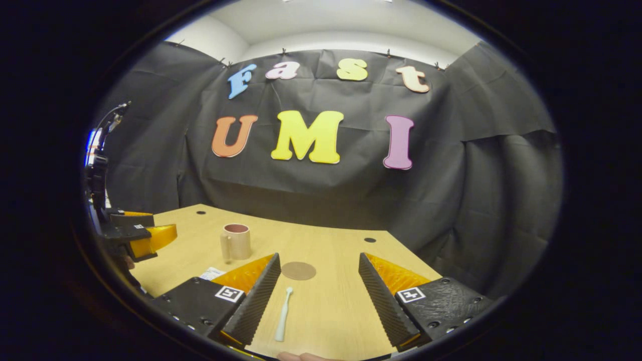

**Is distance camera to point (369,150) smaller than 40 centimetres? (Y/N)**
N

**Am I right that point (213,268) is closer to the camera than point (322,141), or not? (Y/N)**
Y

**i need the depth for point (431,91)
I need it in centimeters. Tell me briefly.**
It's roughly 66.5 centimetres from the lens.

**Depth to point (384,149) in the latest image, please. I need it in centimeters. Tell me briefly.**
Looks like 71.6 centimetres.

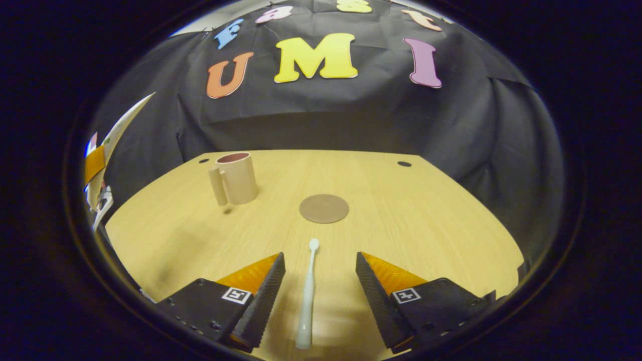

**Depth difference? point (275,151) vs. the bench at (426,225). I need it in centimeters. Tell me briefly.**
It's 44.2 centimetres farther away.

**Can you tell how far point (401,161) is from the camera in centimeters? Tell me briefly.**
Maybe 54.9 centimetres.

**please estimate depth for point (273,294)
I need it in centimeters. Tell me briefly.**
Estimated at 9.1 centimetres.

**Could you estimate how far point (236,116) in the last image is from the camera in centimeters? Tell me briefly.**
Maybe 63.9 centimetres.

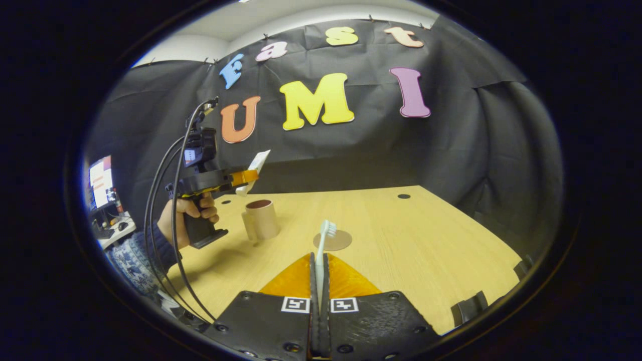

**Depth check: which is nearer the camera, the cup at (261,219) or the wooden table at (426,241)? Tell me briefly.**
Looks like the wooden table.

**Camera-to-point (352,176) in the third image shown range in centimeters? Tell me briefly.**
I'd say 75.0 centimetres.

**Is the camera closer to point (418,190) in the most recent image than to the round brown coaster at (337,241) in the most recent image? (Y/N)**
N

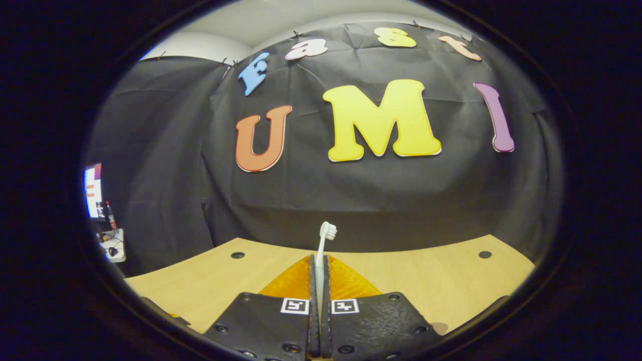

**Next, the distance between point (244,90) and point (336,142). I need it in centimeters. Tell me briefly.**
Somewhere around 69.0 centimetres.

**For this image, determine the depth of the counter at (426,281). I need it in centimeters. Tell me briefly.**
27.4 centimetres from the camera.

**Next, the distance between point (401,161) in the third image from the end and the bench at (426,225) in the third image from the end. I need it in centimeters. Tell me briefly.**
Roughly 37.9 centimetres.

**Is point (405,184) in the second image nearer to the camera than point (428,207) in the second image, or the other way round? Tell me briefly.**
That would be point (428,207) in the second image.

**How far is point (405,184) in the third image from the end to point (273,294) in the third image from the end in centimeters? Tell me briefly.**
My estimate is 39.7 centimetres.

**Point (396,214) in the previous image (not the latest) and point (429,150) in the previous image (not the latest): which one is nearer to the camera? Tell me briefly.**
Closer: point (396,214) in the previous image (not the latest)

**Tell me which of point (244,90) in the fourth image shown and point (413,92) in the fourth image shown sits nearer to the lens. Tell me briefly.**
Point (413,92) in the fourth image shown is closer.

